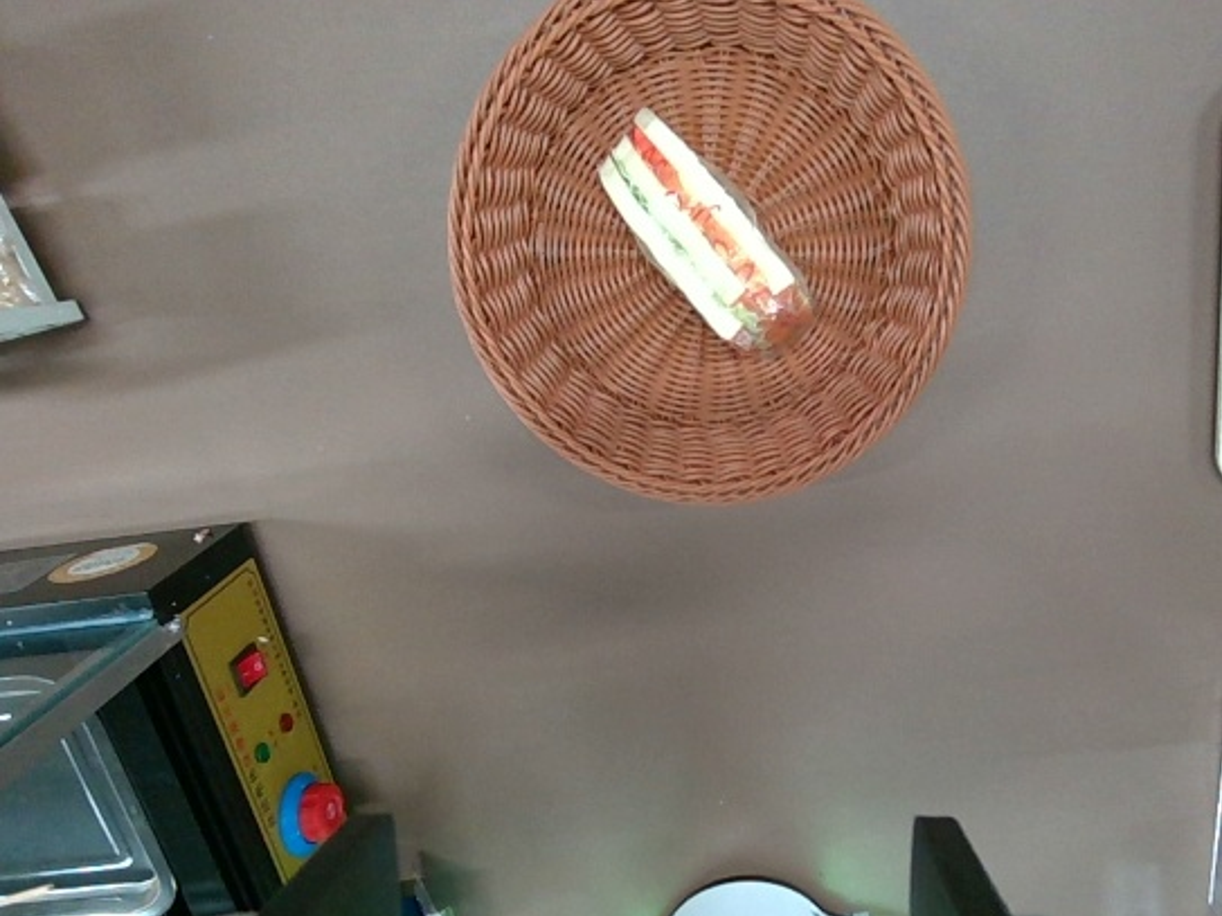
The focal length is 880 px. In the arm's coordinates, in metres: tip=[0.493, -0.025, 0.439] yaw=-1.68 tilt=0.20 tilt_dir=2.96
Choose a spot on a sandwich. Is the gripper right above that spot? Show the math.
Sandwich: at (701, 230)
Going straight down, the gripper lands at: (711, 396)
Offset right in the picture ~ -0.001 m
Offset up in the picture ~ 0.101 m
Picture right, in the arm's axes = (cos(yaw), sin(yaw)) = (cos(-1.68), sin(-1.68)) = (-0.109, -0.994)
Picture up, in the arm's axes = (-sin(yaw), cos(yaw)) = (0.994, -0.109)
Move = offset right * picture right + offset up * picture up = -0.001 * (-0.109, -0.994) + 0.101 * (0.994, -0.109) = (0.101, -0.010) m
Goal = tip + move = (0.493, -0.025) + (0.101, -0.010) = (0.594, -0.035) m
Length of the move = sqrt(0.101**2 + (-0.010)**2) = 0.101 m
Lined up (within 0.02 m)? 0.101 >= 0.02, so no
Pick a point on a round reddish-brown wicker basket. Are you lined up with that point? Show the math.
Round reddish-brown wicker basket: at (565, 381)
Going straight down, the gripper lands at: (711, 396)
Offset right in the picture ~ -0.091 m
Offset up in the picture ~ 0.012 m
Picture right, in the arm's axes = (cos(yaw), sin(yaw)) = (cos(-1.68), sin(-1.68)) = (-0.109, -0.994)
Picture up, in the arm's axes = (-sin(yaw), cos(yaw)) = (0.994, -0.109)
Move = offset right * picture right + offset up * picture up = -0.091 * (-0.109, -0.994) + 0.012 * (0.994, -0.109) = (0.022, 0.089) m
Goal = tip + move = (0.493, -0.025) + (0.022, 0.089) = (0.515, 0.064) m
Length of the move = sqrt(0.022**2 + 0.089**2) = 0.092 m
Lined up (within 0.02 m)? 0.092 >= 0.02, so no
